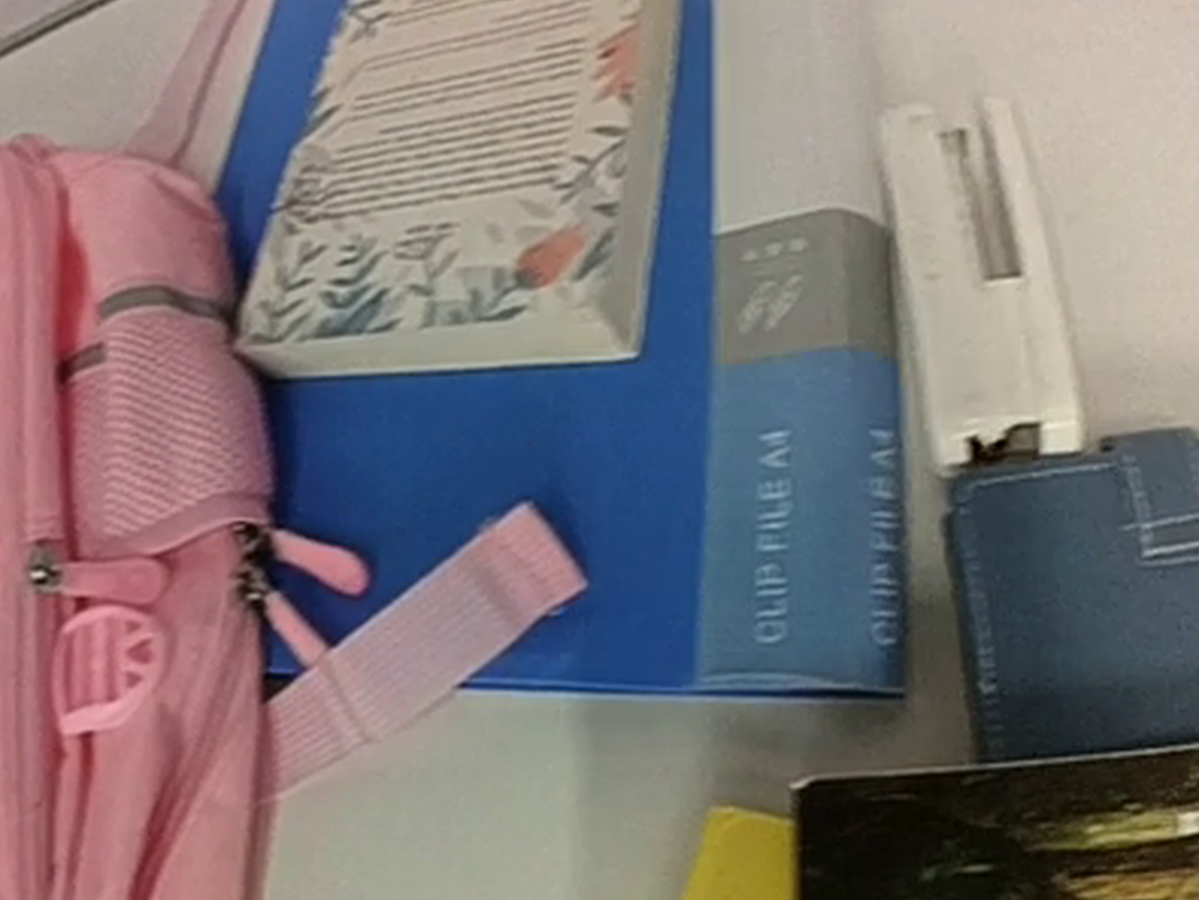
Kindly provide the distance between the blue case at pixel column 1179, row 583 and the floral cover at pixel column 467, row 104. Give it in cm. Round it. Answer in JSON. -> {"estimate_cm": 24}
Can you tell me which is farther away, the blue case or the pink strap? Answer in JSON. -> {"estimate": "pink strap"}
Can the hand, opened 1 cm, get around the pink strap? Answer in JSON. -> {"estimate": false}
The blue clip file at pixel column 770, row 425 to the pink strap at pixel column 422, row 631, how far in cm? Round it. Answer in JSON. -> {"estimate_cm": 11}
How far away does the floral cover sit from the point where this was shot in cm? Round it. Answer in JSON. -> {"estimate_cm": 31}
